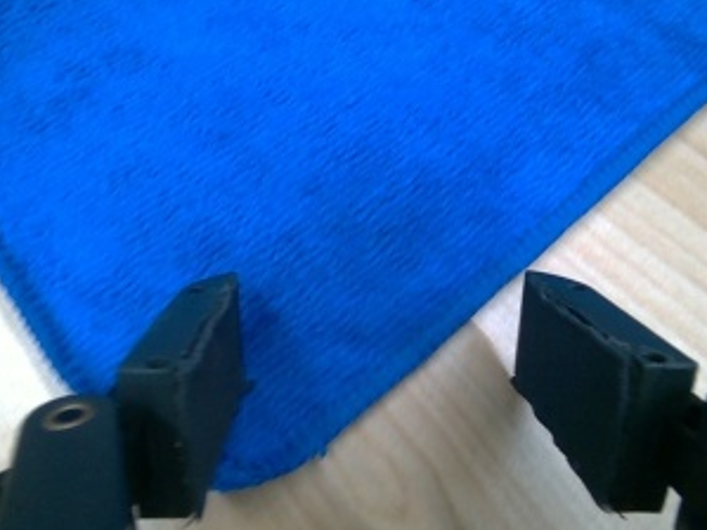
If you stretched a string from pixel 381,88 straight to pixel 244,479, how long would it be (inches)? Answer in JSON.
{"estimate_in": 3.6}
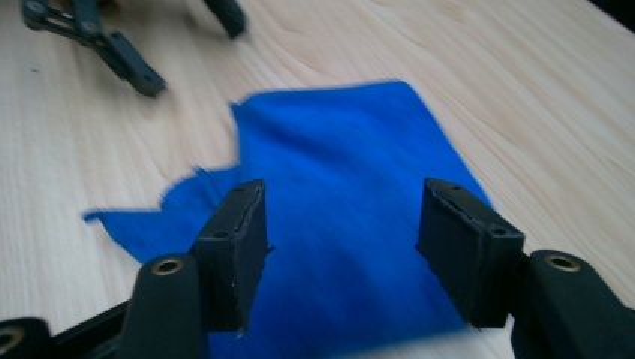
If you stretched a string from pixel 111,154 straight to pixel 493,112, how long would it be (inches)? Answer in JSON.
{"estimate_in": 10.6}
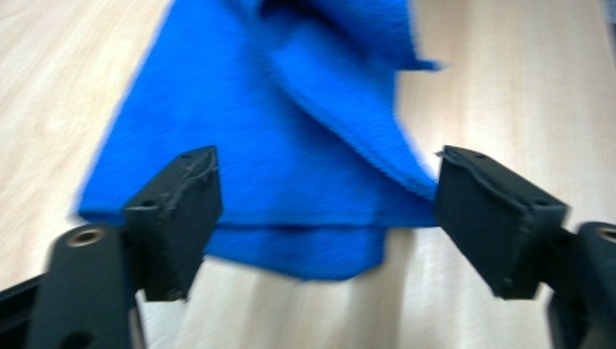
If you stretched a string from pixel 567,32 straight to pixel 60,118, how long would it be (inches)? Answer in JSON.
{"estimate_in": 11.2}
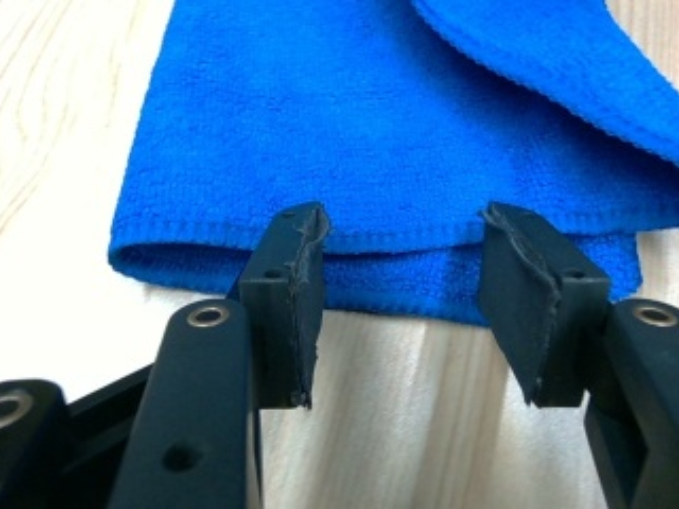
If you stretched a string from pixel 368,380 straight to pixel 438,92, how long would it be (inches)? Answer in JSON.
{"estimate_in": 2.9}
